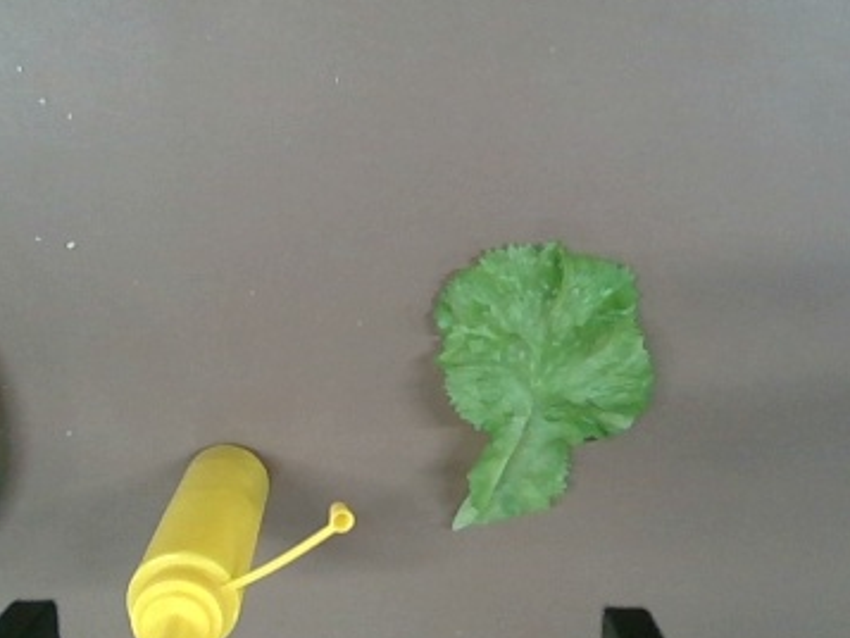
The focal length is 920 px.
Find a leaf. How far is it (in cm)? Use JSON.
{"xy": [546, 360], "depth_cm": 49.9}
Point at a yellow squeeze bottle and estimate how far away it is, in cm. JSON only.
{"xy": [191, 579], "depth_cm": 38.0}
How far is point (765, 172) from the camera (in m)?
0.491
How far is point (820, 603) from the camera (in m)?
0.539
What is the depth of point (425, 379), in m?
0.514
